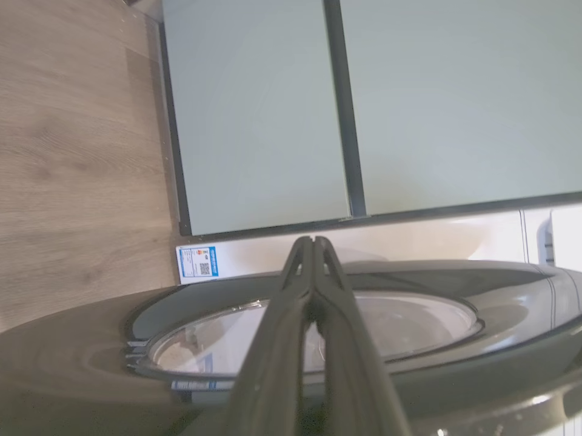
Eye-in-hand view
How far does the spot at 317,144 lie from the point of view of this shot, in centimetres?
53.2 cm
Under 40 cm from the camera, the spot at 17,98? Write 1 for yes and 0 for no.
0
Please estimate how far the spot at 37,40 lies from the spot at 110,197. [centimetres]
31.1 cm
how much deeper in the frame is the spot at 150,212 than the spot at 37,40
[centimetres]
20.0 cm
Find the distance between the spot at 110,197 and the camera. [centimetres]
66.2 cm
